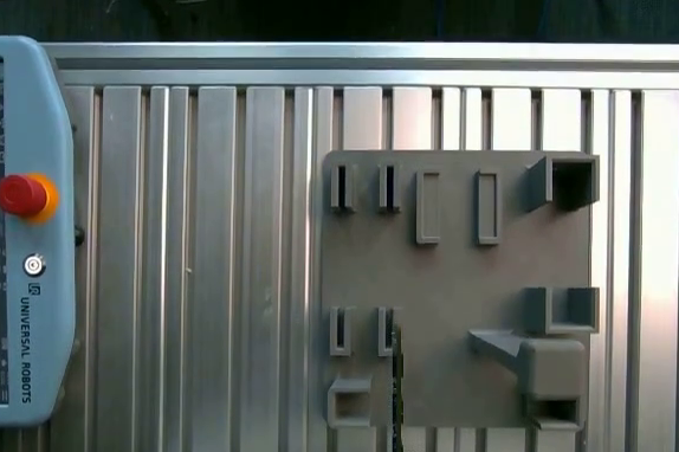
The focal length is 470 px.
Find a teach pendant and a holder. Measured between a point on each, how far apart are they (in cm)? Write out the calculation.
Teach pendant: at (24, 238), depth ≈ 34.3 cm
Holder: at (463, 295), depth ≈ 36.6 cm
Gap across the image ≈ 33.1 cm
Depth gap = 36.6 − 34.3 = 2.3 cm
Distance = √(gap across the image² + depth gap²) = √(33.1² + 2.3²) = 33.2 cm
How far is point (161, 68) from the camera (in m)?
0.380
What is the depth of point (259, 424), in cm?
37.7
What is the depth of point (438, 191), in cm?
35.8
